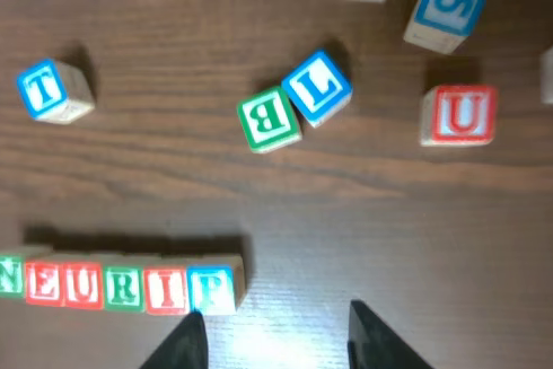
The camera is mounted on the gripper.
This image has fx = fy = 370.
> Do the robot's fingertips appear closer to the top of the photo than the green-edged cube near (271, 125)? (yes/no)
No.
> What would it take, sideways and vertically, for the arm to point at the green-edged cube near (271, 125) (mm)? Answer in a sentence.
Move 2 mm to the right and 22 mm up to align with the green-edged cube near (271, 125).
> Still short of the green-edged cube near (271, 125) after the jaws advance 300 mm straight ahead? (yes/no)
no
